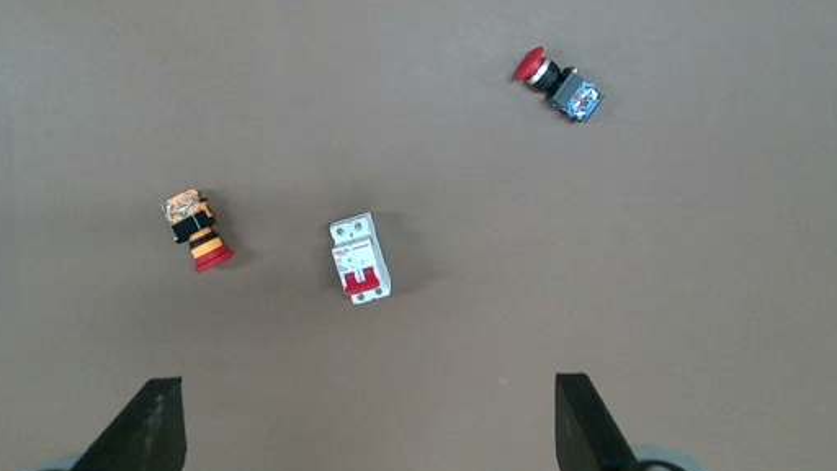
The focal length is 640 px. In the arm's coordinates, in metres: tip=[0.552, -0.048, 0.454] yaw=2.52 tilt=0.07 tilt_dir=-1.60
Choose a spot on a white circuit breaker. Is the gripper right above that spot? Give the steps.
White circuit breaker: at (358, 252)
Spot straight below the gripper: (412, 188)
Error right in the image ≈ -0.047 m
Error up in the image ≈ -0.050 m
Image right, in the arm's axes = (cos(yaw), sin(yaw)) = (cos(2.52), sin(2.52)) = (-0.813, 0.582)
Image up, in the arm's axes = (-sin(yaw), cos(yaw)) = (-0.582, -0.813)
Move = error right * image right + error up * image up = -0.047 * (-0.813, 0.582) + (-0.050) * (-0.582, -0.813) = (0.067, 0.013) m
New position = tip + move = (0.552, -0.048) + (0.067, 0.013) = (0.619, -0.035) m
Distance to move = sqrt(0.067^2 + 0.013^2) = 0.068 m
Lined up (within 0.02 m)? 0.068 >= 0.02, so no
